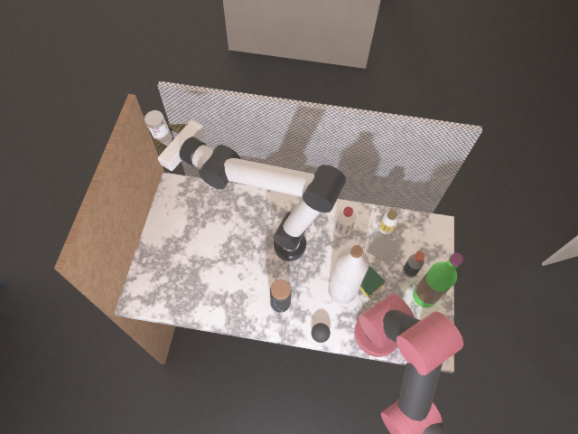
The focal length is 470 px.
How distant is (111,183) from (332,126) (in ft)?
2.392

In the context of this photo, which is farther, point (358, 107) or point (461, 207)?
point (358, 107)

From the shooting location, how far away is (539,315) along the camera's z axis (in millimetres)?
2222

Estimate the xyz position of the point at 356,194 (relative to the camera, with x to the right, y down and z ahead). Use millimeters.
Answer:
(275, -91, 1937)

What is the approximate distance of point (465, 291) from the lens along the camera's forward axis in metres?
2.268

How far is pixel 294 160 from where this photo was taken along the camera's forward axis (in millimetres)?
1795

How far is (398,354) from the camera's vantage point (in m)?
1.391

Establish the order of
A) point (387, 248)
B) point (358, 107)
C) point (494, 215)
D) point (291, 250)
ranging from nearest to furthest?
point (291, 250)
point (387, 248)
point (494, 215)
point (358, 107)

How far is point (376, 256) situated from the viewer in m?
1.534

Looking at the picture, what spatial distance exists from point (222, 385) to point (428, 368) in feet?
3.998

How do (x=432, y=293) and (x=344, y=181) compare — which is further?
(x=432, y=293)

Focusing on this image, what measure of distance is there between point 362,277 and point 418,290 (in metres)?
0.242

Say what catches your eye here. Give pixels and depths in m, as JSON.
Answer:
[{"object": "tile", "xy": [383, 248], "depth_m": 1.548}, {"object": "ball", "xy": [321, 333], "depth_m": 1.360}, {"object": "bottle", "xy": [345, 221], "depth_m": 1.491}]

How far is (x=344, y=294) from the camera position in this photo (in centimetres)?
137.7

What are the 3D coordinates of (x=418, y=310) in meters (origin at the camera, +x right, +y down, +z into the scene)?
(0.398, 0.287, 1.455)

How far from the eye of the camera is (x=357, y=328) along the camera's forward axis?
54.71 inches

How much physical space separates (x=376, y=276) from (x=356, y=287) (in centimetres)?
15.4

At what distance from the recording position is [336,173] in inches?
44.67
